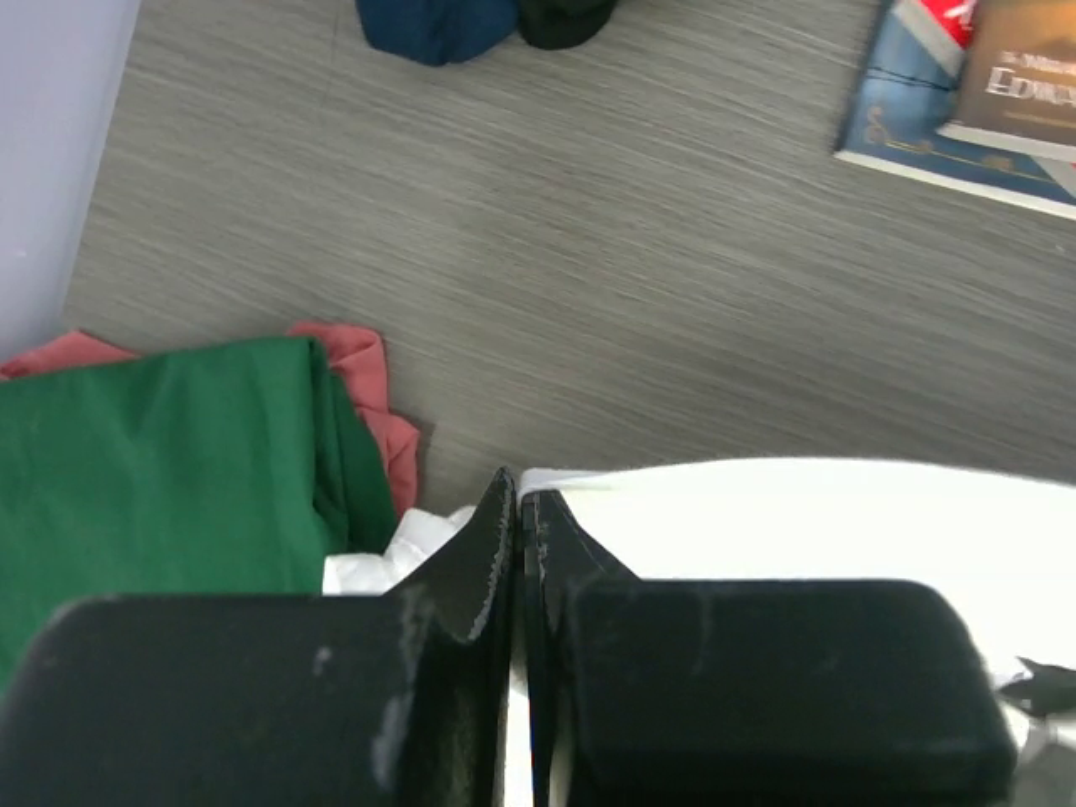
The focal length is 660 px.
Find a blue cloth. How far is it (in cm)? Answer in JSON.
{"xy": [431, 32], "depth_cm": 32.2}
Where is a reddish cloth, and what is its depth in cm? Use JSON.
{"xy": [357, 352], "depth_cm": 37.1}
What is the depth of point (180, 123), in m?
0.377
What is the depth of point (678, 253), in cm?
35.8
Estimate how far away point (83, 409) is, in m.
0.347
